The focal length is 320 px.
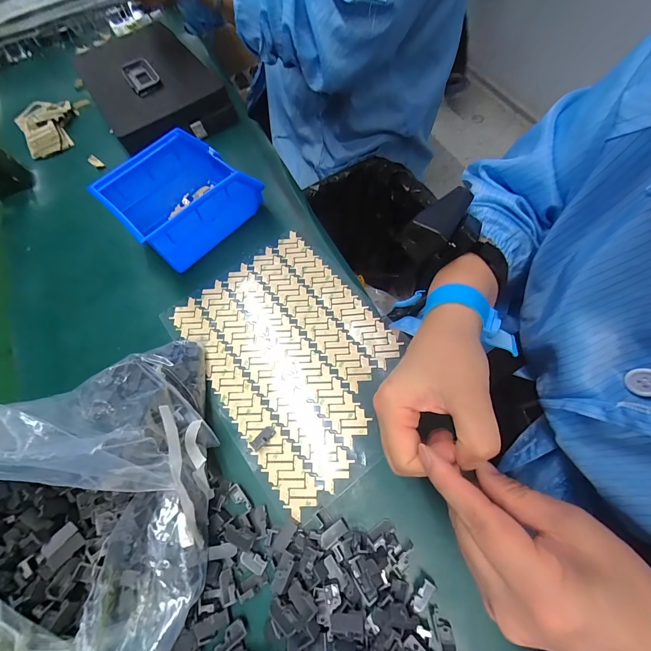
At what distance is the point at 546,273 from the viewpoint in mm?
250

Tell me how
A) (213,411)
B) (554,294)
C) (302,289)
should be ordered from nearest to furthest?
(554,294), (213,411), (302,289)

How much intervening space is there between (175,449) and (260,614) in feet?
0.463

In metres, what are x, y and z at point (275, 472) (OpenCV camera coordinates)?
(-0.042, 0.123, 0.266)

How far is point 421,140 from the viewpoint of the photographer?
60.5 cm

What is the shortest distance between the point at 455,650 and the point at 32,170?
0.709 meters

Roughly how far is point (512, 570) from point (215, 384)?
0.253 m

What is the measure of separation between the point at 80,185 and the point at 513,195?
516mm

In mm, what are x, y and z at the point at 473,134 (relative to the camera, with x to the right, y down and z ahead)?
(667, -859, 1428)

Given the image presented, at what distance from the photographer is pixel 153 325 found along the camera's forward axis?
13.25 inches

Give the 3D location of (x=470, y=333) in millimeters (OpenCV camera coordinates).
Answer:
(93, 5, 204)

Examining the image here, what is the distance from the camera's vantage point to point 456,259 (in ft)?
0.817

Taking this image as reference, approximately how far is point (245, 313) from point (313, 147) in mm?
443

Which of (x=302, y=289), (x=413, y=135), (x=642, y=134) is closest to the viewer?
(x=642, y=134)

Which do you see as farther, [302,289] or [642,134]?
[302,289]

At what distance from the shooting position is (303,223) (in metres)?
0.366

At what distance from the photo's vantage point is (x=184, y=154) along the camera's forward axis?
36.9 cm

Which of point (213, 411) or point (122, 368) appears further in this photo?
point (213, 411)

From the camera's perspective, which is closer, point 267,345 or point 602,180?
point 602,180

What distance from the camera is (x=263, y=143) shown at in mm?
430

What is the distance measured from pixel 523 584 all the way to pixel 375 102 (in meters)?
0.599

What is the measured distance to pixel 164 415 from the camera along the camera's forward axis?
21.9 cm

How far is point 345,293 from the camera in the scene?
1.070 ft
